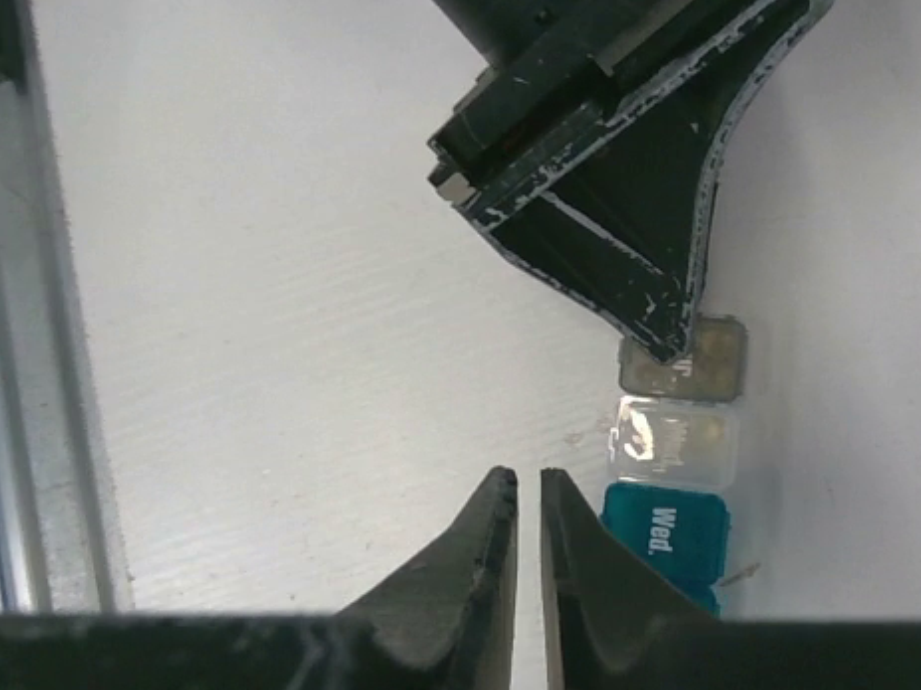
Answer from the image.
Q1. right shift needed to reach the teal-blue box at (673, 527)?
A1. Yes.

